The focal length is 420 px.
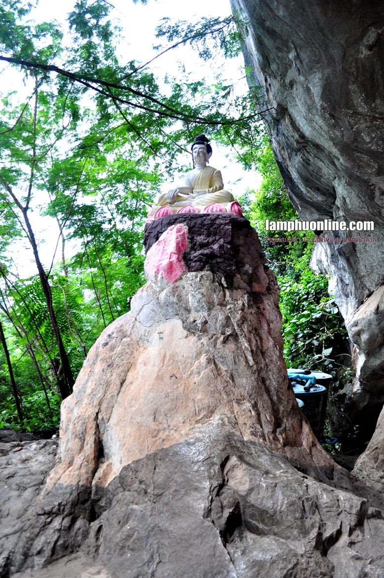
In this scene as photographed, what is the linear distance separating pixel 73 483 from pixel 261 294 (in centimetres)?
211

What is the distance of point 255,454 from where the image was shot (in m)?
2.84

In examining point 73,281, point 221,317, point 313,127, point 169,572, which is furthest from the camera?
point 73,281

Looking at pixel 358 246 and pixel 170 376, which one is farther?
pixel 358 246

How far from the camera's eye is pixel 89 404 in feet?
11.2

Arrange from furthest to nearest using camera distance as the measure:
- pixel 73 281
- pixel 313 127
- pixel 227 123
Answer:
pixel 73 281 > pixel 227 123 > pixel 313 127

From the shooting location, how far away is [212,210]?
4.26 meters

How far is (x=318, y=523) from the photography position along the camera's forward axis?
2421 millimetres

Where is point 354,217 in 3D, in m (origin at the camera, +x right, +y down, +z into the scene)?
(2.08, -0.92, 5.41)

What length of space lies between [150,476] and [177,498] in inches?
10.5

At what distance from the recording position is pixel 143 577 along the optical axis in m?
2.43

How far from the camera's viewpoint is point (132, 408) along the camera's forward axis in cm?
319

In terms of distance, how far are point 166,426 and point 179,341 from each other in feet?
2.19

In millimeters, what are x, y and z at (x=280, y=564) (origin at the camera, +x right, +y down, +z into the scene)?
(468, 1464, 2249)

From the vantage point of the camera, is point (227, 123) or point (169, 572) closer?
point (169, 572)

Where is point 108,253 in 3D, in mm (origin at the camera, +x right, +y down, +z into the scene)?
(-1546, -654, 7820)

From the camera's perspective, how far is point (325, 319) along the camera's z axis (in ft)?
28.5

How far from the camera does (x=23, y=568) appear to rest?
8.76 feet

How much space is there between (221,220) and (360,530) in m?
2.50

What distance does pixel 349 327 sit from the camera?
6208 mm

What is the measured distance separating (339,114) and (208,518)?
3.63 metres

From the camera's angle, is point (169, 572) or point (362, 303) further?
point (362, 303)

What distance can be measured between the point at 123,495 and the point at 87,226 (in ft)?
15.6
